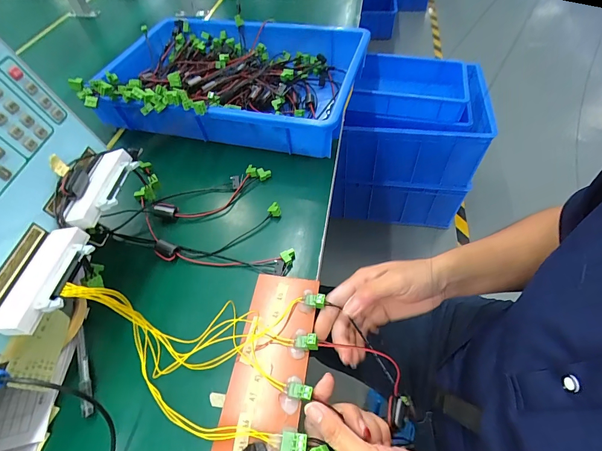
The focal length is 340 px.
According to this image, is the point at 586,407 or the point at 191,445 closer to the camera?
the point at 586,407

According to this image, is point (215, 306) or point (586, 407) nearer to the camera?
point (586, 407)

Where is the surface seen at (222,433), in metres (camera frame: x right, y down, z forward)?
(-0.069, 0.184, 0.298)

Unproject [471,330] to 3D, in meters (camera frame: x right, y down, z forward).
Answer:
(0.232, 0.142, 0.460)

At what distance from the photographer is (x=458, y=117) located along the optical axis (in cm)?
102.8

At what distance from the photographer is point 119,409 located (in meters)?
0.336

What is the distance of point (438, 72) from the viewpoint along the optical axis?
1.077 meters

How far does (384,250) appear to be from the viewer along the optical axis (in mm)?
1366

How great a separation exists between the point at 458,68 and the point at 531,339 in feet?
3.652

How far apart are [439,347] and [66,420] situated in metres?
0.450

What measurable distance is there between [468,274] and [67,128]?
0.460m

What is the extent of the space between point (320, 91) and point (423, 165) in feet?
1.998

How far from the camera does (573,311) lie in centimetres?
25.6

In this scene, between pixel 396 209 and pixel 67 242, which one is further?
pixel 396 209

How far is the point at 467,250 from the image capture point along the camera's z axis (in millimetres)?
395

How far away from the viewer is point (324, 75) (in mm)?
633

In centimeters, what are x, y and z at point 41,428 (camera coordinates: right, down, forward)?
(-24.4, 19.1, 31.8)

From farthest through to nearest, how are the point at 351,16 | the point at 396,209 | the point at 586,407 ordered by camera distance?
the point at 396,209, the point at 351,16, the point at 586,407

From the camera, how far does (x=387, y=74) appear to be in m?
1.015

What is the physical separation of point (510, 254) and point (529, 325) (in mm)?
123

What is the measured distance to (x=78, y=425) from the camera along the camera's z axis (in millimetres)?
329

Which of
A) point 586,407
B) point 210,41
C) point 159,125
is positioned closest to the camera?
point 586,407

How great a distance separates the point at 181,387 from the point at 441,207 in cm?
113.8
